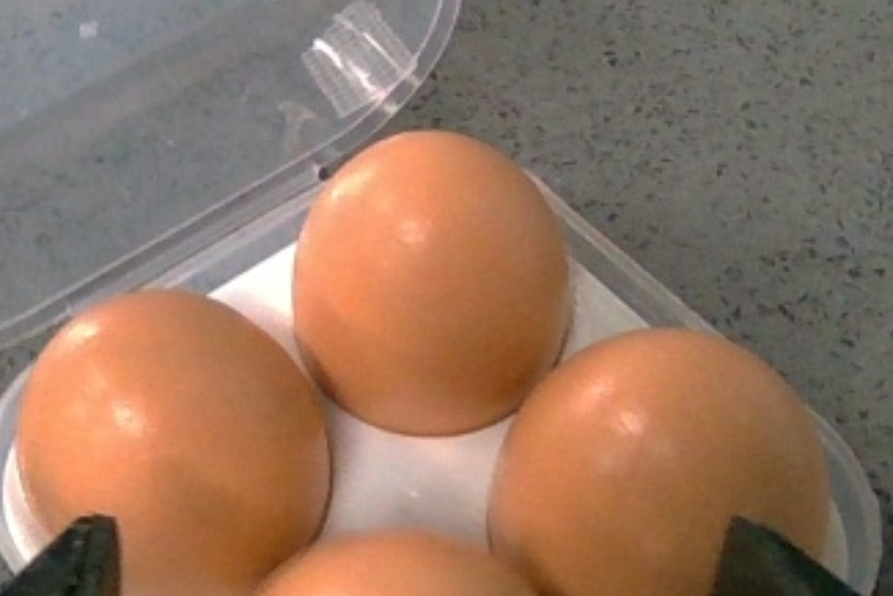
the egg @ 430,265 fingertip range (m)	0.057
